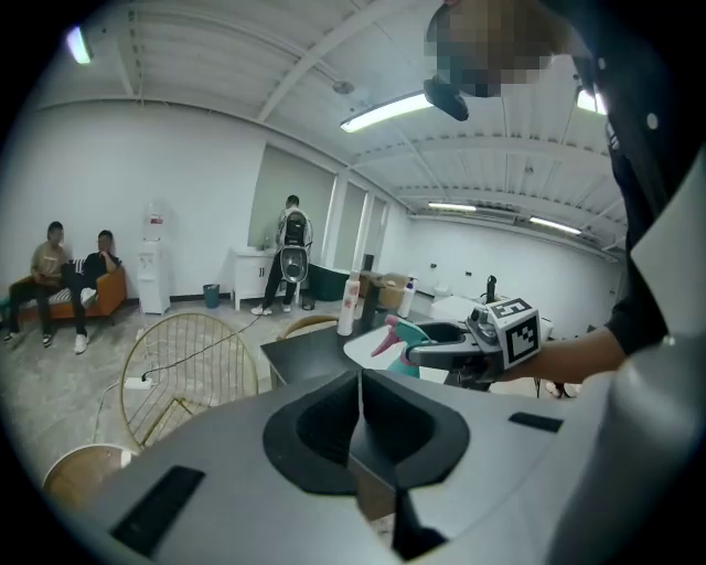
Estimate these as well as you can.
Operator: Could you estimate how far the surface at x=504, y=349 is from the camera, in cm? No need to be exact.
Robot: ~16 cm
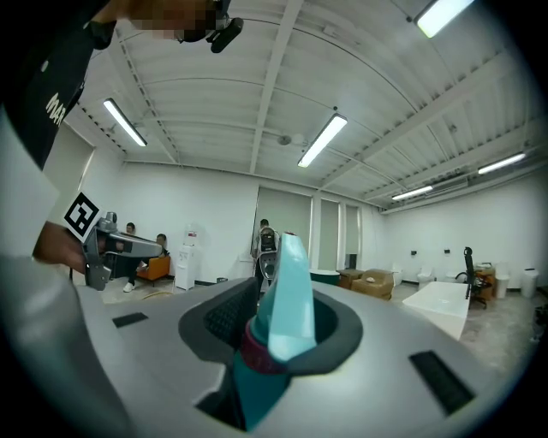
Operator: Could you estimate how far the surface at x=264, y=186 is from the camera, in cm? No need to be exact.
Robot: ~319 cm
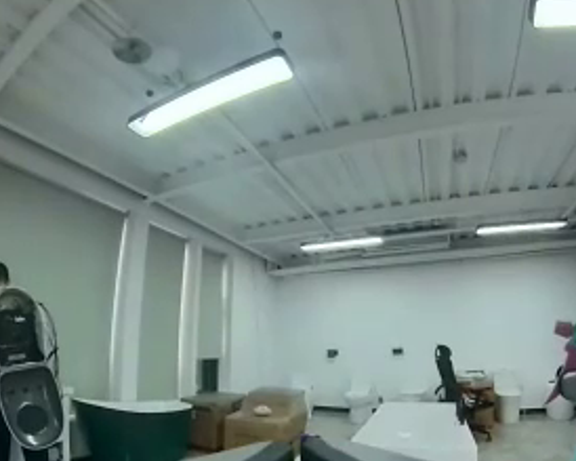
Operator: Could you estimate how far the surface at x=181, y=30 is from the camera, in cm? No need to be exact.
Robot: ~168 cm
